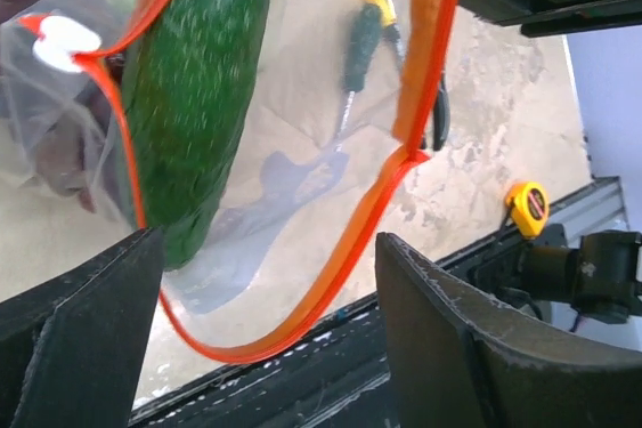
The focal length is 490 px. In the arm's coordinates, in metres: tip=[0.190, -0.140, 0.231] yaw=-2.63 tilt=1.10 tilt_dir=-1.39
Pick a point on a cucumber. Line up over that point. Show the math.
Cucumber: at (194, 57)
Where the gripper would land: (207, 236)
Error right in the picture ≈ -0.027 m
Error up in the picture ≈ 0.050 m
Picture right, in the arm's axes = (cos(yaw), sin(yaw)) = (cos(-2.63), sin(-2.63)) = (-0.872, -0.490)
Picture up, in the arm's axes = (-sin(yaw), cos(yaw)) = (0.490, -0.872)
Move = error right × picture right + error up × picture up = -0.027 × (-0.872, -0.490) + 0.050 × (0.490, -0.872) = (0.048, -0.030) m
Target = tip + move = (0.190, -0.140) + (0.048, -0.030) = (0.238, -0.170) m
Distance to move = √(0.048² + (-0.030)²) = 0.057 m
Already lined up (within 0.02 m)? 0.057 ≥ 0.02, so no
